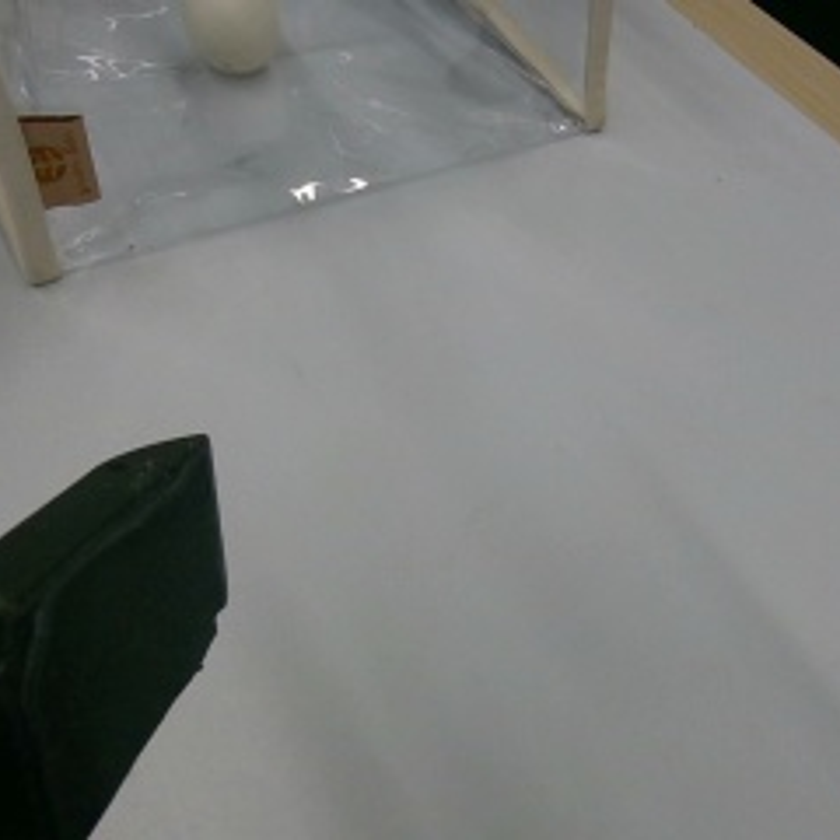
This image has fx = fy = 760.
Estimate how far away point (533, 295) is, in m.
0.29
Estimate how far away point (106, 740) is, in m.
0.07
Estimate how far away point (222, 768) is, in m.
0.18
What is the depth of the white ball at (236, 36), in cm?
32.0
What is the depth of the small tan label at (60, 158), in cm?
24.2
